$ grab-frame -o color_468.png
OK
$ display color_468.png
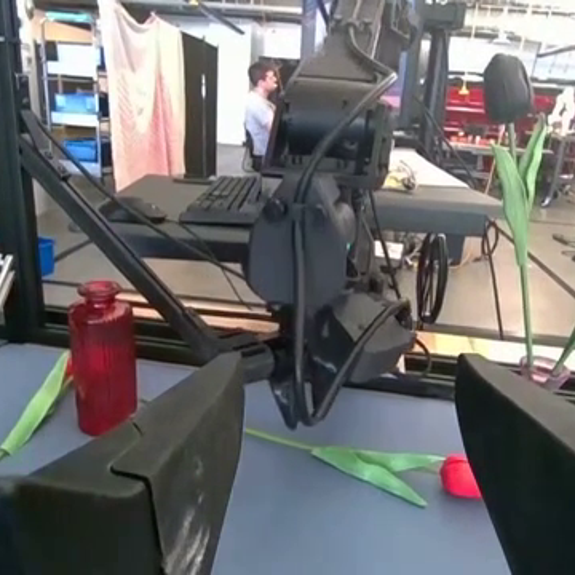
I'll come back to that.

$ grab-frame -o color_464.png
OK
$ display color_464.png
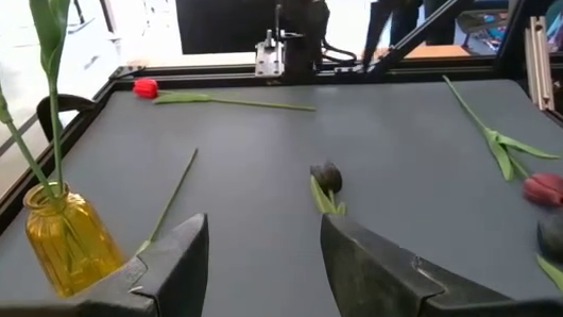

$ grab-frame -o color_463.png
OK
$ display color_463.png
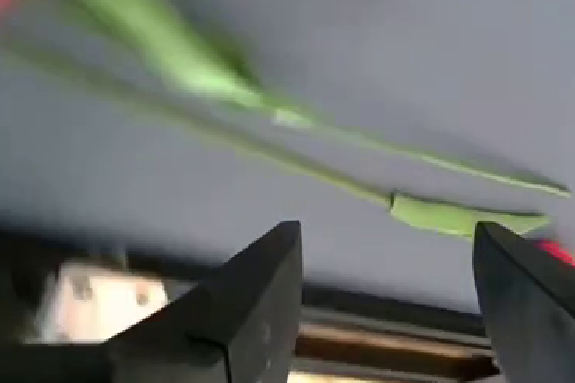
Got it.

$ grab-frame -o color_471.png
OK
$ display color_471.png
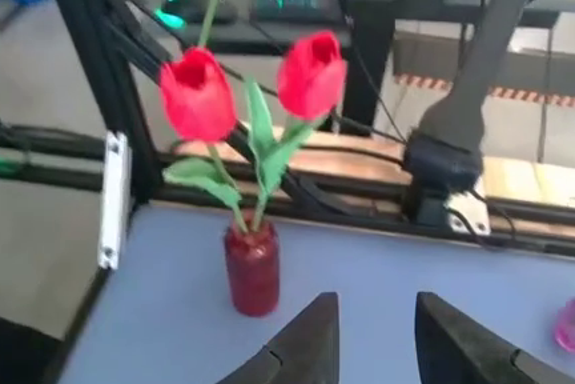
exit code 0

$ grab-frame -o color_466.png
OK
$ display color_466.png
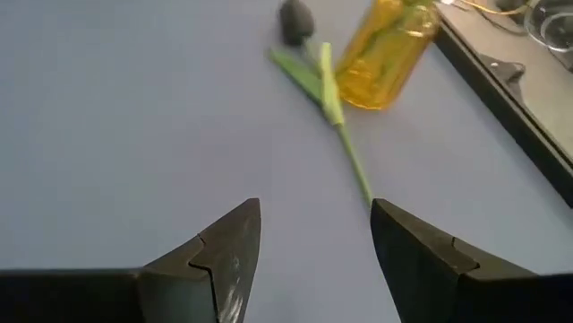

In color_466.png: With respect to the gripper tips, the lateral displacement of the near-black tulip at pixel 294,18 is 0.3 inches to the left.
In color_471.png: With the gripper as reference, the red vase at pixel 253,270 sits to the left.
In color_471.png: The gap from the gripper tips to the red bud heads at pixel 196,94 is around 7.3 inches.
